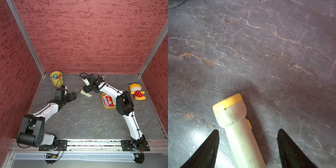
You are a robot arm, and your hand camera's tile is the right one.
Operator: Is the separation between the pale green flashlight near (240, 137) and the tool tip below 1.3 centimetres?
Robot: No
